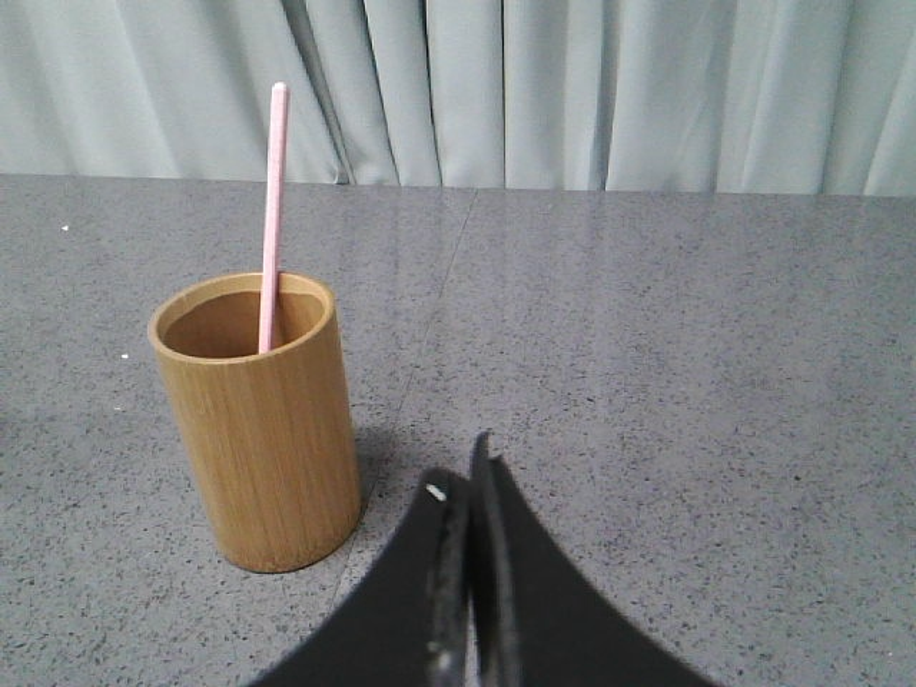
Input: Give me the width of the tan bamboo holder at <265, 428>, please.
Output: About 7.6 centimetres.
